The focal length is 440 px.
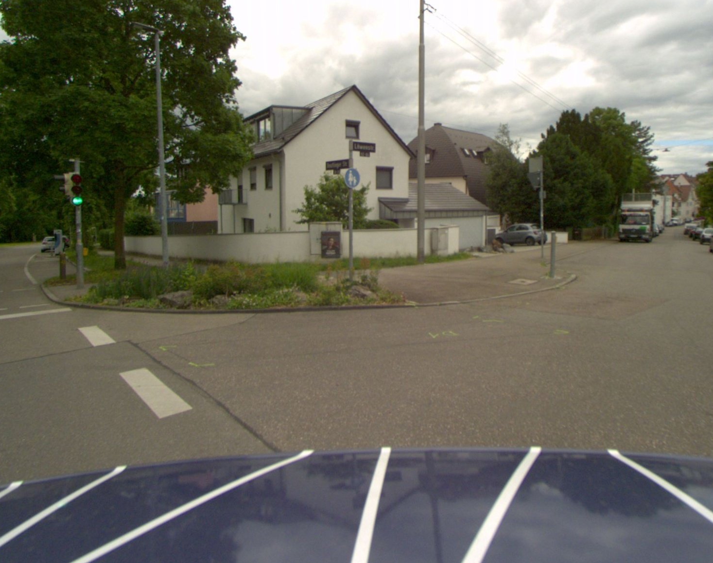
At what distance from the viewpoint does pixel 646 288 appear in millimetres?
10009

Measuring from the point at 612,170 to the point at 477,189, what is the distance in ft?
37.8

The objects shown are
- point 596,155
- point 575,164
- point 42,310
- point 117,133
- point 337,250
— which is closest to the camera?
point 42,310

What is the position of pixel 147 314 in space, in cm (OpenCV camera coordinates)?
(-384, 57, 866)

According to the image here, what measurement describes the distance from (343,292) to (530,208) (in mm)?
29128

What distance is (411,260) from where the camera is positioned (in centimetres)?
1485

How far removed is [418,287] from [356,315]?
3280 millimetres

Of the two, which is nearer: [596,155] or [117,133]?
[117,133]

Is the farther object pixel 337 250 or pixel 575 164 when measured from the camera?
pixel 575 164

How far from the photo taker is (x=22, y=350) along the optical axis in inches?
264

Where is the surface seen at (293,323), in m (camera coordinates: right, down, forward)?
(-1.03, 0.67, 7.66)

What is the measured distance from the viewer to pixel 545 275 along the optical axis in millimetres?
12048

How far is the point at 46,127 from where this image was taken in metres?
12.5

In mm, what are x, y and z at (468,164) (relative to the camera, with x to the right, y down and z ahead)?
(10183, -10497, 38228)

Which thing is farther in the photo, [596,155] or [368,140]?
[596,155]

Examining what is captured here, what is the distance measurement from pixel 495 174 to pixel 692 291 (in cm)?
2711

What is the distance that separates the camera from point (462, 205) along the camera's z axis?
1103 inches

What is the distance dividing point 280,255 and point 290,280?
7432 mm

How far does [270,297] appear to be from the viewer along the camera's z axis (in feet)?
28.2

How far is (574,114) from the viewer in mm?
38874

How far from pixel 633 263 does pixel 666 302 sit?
8.98m

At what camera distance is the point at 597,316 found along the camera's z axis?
7.24m

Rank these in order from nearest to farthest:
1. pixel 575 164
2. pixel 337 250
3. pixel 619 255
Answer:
pixel 337 250 < pixel 619 255 < pixel 575 164
